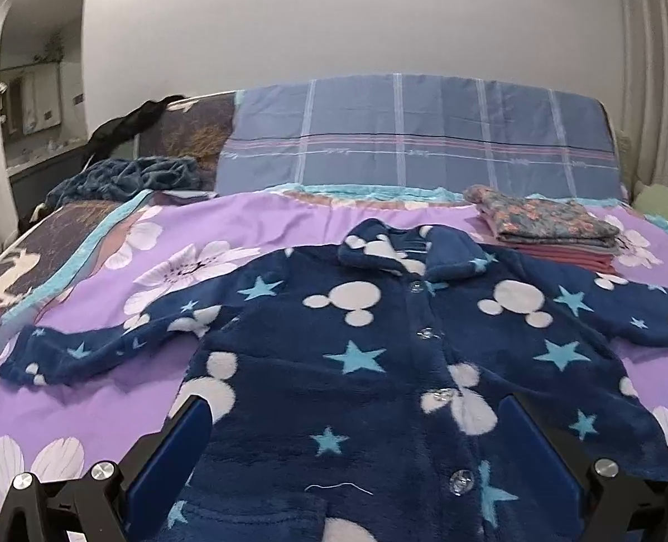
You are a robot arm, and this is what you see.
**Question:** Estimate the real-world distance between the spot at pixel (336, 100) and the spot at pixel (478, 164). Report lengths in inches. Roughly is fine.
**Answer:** 21 in

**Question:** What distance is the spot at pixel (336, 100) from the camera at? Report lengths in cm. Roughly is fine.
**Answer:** 111 cm

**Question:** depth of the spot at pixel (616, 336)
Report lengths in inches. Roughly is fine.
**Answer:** 11 in

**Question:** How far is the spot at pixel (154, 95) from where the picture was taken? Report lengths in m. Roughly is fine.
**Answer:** 1.33 m

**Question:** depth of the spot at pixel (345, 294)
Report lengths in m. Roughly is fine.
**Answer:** 0.40 m

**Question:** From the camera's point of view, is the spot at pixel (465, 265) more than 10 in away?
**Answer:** yes

